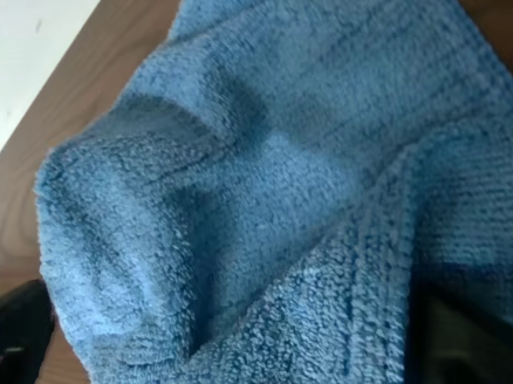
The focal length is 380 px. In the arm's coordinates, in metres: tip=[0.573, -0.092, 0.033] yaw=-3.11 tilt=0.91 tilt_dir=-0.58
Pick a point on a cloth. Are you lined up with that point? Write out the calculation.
Cloth: at (321, 163)
Spot straight below the gripper: (263, 300)
Gap right in the image: about 0.002 m
Gap up in the image: about 0.038 m
Image right, in the arm's axes = (cos(yaw), sin(yaw)) = (cos(-3.11), sin(-3.11)) = (-1.000, -0.032)
Image up, in the arm's axes = (-sin(yaw), cos(yaw)) = (0.032, -1.000)
Move = gap right * image right + gap up * image up = 0.002 * (-1.000, -0.032) + 0.038 * (0.032, -1.000) = (-0.001, -0.038) m
Target = tip + move = (0.573, -0.092) + (-0.001, -0.038) = (0.572, -0.130) m
Distance to move = sqrt((-0.001)^2 + (-0.038)^2) = 0.038 m
Lined up (within 0.02 m)? 0.038 >= 0.02, so no
